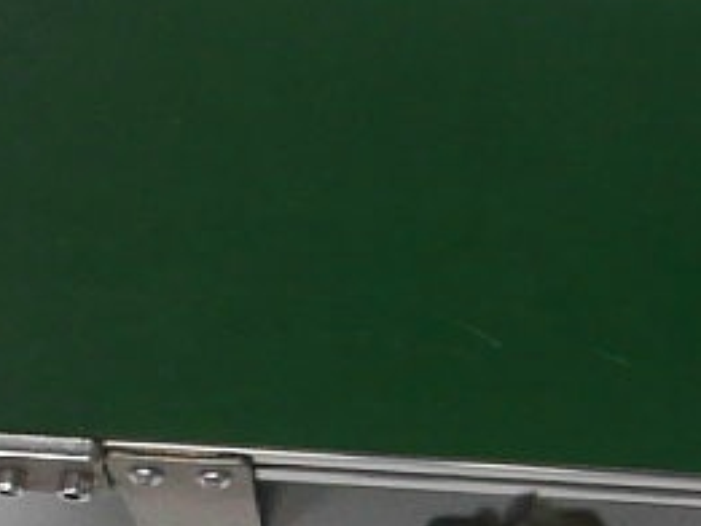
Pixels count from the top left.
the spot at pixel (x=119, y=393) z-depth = 32 centimetres
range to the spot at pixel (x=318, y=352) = 32 centimetres
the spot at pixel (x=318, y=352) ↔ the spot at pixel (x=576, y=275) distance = 7 centimetres
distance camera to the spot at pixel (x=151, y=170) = 34 centimetres
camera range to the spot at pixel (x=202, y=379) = 32 centimetres
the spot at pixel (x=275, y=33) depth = 36 centimetres
